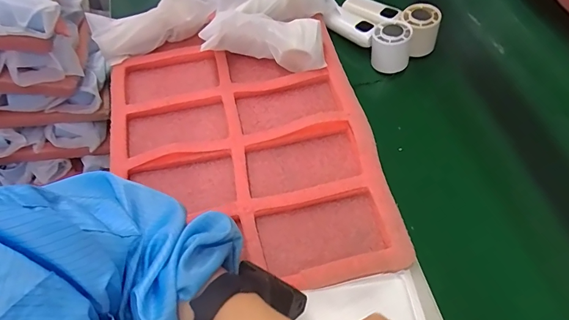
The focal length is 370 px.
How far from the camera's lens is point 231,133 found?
19.62 inches

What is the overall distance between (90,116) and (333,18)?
0.45 meters

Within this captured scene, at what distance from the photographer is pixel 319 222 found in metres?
0.44

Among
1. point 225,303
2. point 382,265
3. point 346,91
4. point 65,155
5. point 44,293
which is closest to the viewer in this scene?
point 44,293

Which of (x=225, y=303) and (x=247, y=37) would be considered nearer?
(x=225, y=303)

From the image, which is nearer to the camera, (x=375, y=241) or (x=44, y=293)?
(x=44, y=293)

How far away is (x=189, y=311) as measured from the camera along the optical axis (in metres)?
0.32

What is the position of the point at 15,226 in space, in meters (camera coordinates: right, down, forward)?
(-0.155, 0.038, 0.209)

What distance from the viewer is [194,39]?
1.974 ft

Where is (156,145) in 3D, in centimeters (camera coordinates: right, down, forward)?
(-16.7, -1.9, 47.8)

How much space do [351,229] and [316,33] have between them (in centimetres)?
27.3

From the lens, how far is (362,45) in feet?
1.89

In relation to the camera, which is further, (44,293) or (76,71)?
(76,71)

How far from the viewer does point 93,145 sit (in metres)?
0.67

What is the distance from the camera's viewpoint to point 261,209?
17.31 inches

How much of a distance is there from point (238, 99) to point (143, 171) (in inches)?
6.41

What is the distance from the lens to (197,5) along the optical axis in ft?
1.83

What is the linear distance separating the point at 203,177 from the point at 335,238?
18.2 centimetres

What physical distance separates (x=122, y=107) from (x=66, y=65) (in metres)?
0.14

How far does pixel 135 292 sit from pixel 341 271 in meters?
0.21

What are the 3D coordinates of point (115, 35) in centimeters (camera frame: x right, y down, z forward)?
(-25.3, -18.6, 54.1)

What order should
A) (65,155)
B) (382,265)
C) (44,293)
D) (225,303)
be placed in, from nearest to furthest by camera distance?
(44,293) < (225,303) < (382,265) < (65,155)

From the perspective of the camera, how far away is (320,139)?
0.50 m
